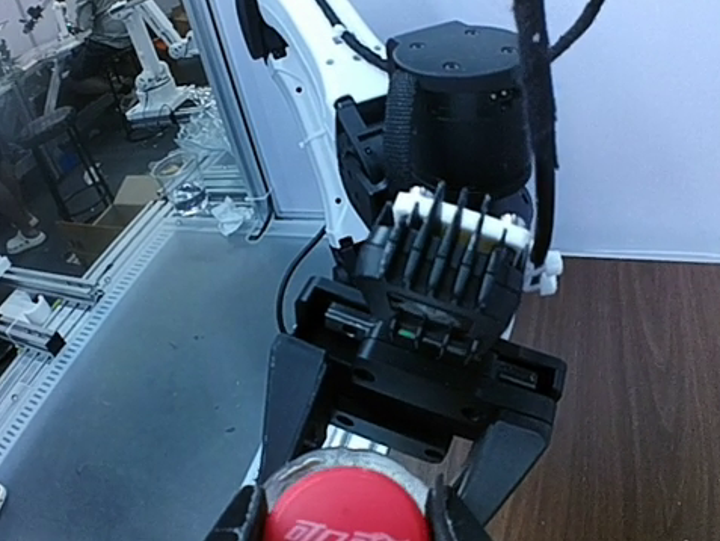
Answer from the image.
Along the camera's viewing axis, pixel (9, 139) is 2357 mm out.
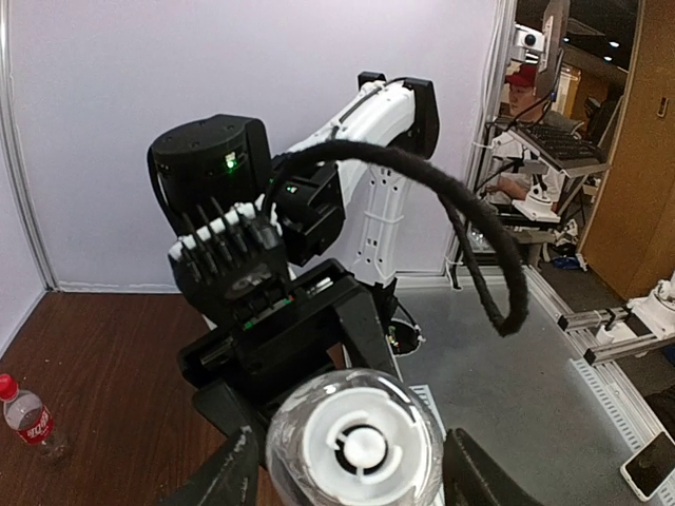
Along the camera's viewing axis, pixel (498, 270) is 889 mm out.
